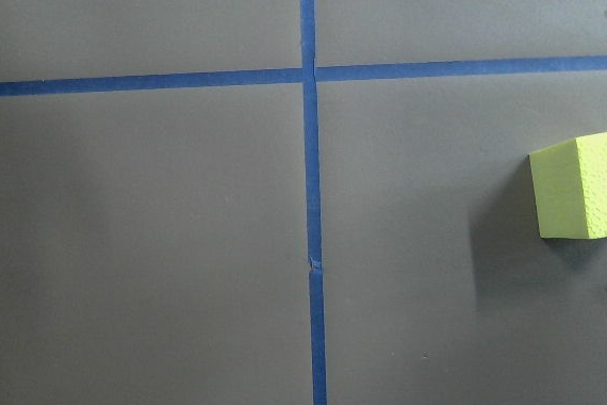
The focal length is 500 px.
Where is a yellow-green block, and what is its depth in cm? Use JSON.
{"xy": [583, 176], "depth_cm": 28.4}
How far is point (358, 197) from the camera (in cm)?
34.8
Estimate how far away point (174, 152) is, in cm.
34.7
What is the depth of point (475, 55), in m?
0.339
